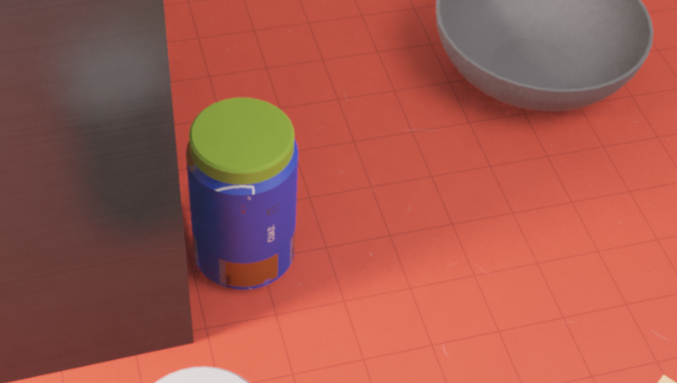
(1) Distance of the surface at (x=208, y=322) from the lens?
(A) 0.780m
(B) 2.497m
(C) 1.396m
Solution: (A) 0.780m
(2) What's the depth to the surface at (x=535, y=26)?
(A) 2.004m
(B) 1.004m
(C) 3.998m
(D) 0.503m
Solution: (B) 1.004m
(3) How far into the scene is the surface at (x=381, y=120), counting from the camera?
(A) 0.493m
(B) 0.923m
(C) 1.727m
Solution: (B) 0.923m
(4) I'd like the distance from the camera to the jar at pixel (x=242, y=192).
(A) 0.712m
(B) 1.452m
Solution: (A) 0.712m
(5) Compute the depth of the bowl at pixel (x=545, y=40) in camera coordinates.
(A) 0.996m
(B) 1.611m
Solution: (A) 0.996m
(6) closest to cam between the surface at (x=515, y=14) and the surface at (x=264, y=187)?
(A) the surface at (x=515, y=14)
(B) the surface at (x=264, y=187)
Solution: (B) the surface at (x=264, y=187)
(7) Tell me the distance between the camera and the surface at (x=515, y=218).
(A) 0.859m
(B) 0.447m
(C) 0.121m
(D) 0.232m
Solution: (A) 0.859m
